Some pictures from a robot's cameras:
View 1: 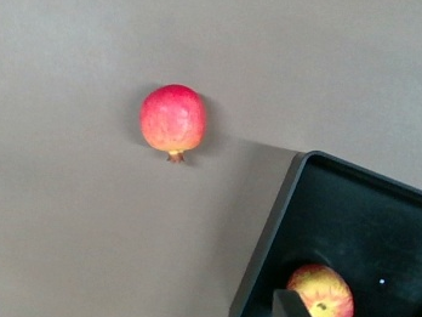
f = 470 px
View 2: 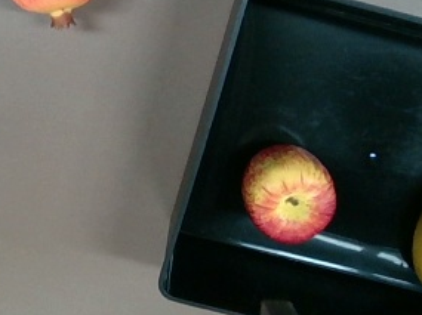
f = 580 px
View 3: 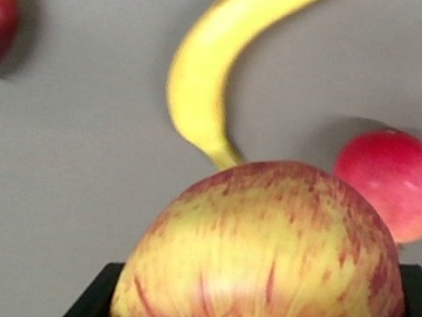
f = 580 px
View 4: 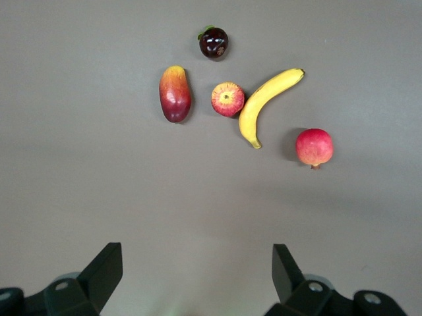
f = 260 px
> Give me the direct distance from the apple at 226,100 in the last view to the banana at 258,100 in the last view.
About 69 millimetres apart.
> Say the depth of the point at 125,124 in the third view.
459 millimetres.
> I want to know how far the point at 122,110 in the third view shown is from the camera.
The camera is 456 millimetres from the point at 122,110 in the third view shown.
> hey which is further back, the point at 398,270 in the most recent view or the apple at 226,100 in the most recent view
The point at 398,270 in the most recent view is the farther one.
